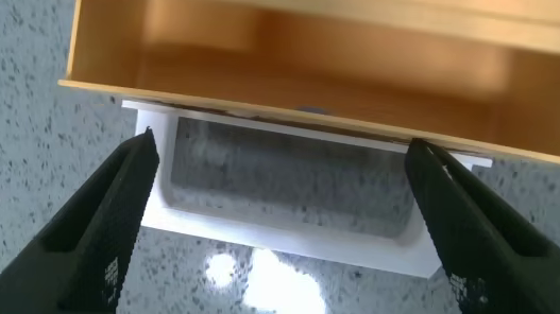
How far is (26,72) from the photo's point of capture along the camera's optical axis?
19.0 centimetres

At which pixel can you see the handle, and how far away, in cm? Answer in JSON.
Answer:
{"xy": [278, 238], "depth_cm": 19.3}

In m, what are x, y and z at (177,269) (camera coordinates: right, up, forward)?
(-0.060, -0.066, 0.197)

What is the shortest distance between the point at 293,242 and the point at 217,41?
0.12 meters

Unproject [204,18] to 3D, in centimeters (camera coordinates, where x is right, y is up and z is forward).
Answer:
(-4.0, 7.4, 18.2)

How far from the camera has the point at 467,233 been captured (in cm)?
9.2

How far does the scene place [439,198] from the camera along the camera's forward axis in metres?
0.11

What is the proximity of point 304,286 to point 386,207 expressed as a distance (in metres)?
0.06

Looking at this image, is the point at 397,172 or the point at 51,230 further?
the point at 397,172

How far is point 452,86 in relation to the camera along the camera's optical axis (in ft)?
0.61

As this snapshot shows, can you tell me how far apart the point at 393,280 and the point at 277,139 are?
103 mm

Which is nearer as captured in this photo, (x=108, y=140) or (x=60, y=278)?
(x=60, y=278)

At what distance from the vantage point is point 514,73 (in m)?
0.17

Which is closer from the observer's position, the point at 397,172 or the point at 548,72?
the point at 548,72

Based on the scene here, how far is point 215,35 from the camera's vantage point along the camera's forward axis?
18.3 cm

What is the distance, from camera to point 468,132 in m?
0.19

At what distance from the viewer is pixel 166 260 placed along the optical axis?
196mm
